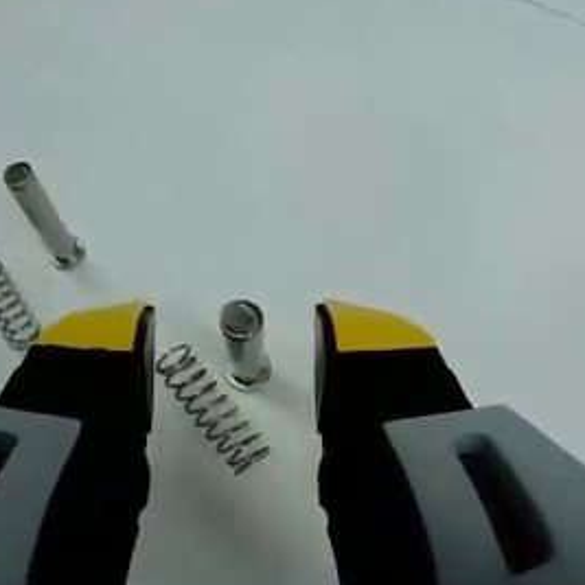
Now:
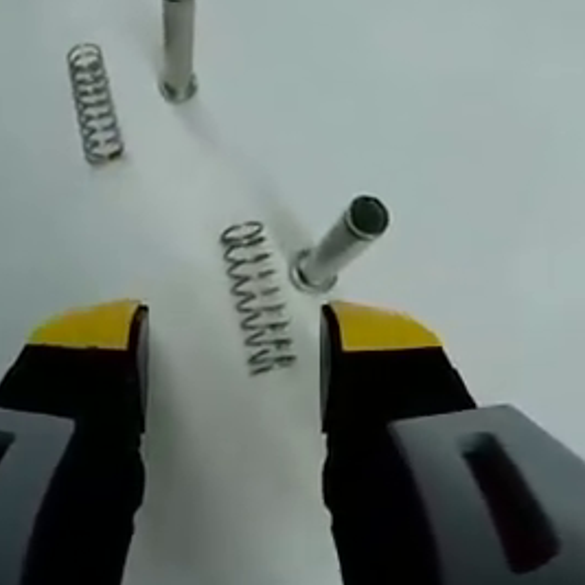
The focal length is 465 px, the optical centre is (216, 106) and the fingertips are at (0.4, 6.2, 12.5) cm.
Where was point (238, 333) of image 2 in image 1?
[207, 444]
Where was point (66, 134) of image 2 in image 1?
out of view
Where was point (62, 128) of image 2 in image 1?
out of view
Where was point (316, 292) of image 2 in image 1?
[257, 387]
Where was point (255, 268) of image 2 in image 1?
[197, 386]
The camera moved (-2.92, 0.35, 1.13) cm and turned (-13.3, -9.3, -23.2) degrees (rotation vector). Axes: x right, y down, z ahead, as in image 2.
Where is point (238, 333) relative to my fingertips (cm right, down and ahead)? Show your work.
Match in image 1: (207, 444)
Lens distortion: too large to triangulate
Estimated depth ≈ 14.1 cm
Right of the camera ≈ 0.7 cm
Down from the camera ≈ 7.5 cm
From the fingertips = (right, down, depth) - fingertips = (0.7, 7.5, 14.1) - (0.4, 6.2, 12.5) = (0.3, 1.3, 1.6) cm
Between the fingers? no
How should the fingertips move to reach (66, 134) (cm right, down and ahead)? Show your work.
Match in image 1: out of view, so can't triangulate
Estimated depth ≈ 18.0 cm
Right of the camera ≈ -6.0 cm
Down from the camera ≈ 1.1 cm
From the fingertips = (right, down, depth) - fingertips = (-6.0, 1.1, 18.0) - (0.4, 6.2, 12.5) = (-6.4, -5.1, 5.5) cm
Between the fingers? no
